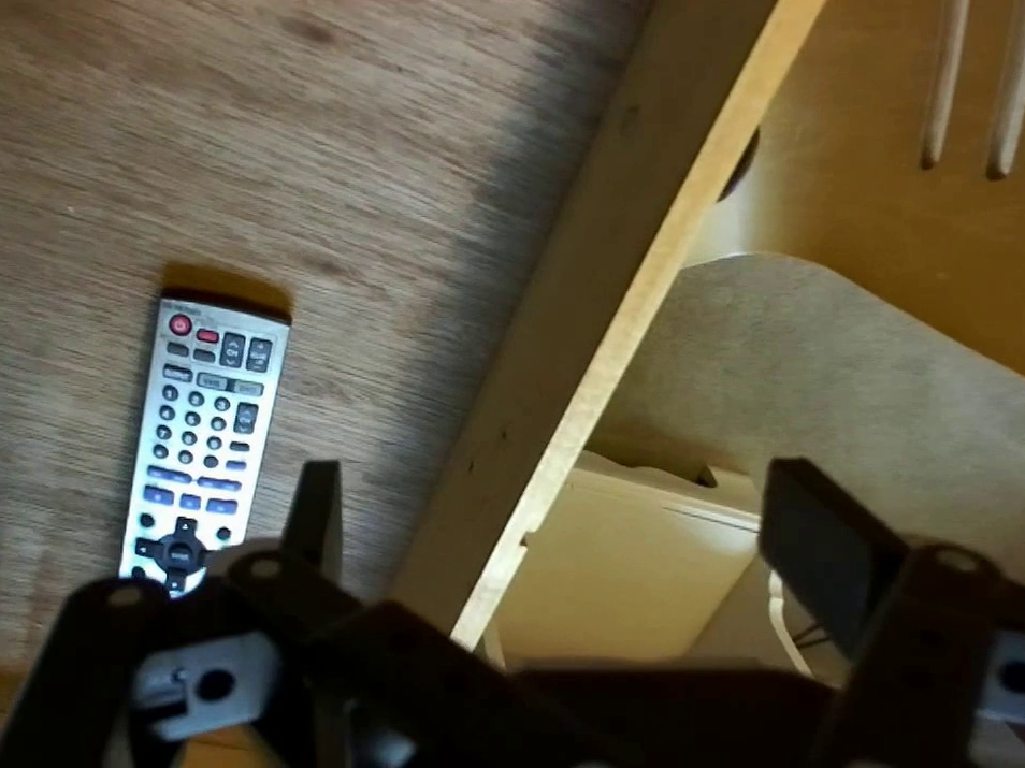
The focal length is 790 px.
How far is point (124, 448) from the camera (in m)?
0.34
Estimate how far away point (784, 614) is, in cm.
98.6
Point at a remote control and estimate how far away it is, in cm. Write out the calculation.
Location: (218, 334)
Endpoints: (139, 435), (261, 458)
Apparent size = sqrt((261 - 139)^2 + (458 - 435)^2) = 124 px
Physical size: about 5.0 cm
Distance = focal length * physical size / apparent size = 790 * 5.0 / 124 = 31.9 cm
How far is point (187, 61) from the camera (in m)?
0.27
